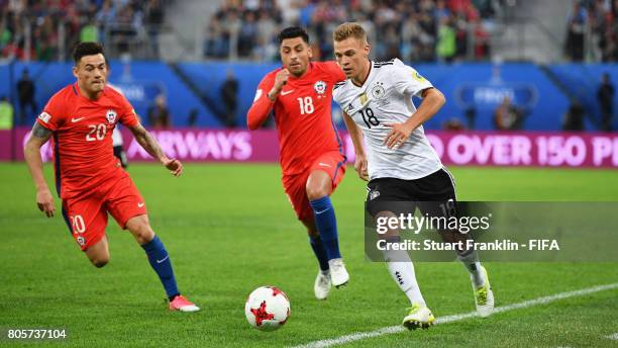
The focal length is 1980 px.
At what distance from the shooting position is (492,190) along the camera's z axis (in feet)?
136

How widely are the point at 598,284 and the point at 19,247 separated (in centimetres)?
859

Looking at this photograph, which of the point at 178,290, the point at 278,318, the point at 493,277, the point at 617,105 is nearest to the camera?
the point at 278,318

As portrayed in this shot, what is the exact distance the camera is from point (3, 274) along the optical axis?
21.3m

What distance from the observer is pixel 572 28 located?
61062mm

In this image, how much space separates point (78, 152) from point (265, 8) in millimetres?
50908

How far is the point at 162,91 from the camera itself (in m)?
65.5

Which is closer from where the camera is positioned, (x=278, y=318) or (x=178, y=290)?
(x=278, y=318)

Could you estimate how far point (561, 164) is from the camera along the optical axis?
56.0m

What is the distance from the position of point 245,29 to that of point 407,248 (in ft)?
164

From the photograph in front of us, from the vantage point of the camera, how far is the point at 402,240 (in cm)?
1525

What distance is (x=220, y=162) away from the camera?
6056 centimetres

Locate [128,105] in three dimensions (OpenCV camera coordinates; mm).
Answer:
(-1632, -617, 17937)

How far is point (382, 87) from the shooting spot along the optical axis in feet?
50.7

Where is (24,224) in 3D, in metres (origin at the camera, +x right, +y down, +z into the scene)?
(-4.40, 0.77, 30.70)

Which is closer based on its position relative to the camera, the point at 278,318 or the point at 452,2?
the point at 278,318

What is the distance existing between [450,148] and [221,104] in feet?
33.7

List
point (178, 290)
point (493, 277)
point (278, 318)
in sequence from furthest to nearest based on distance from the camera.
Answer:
point (493, 277), point (178, 290), point (278, 318)

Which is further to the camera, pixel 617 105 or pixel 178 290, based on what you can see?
pixel 617 105

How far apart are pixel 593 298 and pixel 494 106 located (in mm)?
44175

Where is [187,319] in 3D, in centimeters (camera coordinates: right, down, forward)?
(-102, 122, 1664)

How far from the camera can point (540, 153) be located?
56031 millimetres

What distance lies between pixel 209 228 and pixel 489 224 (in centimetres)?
1248
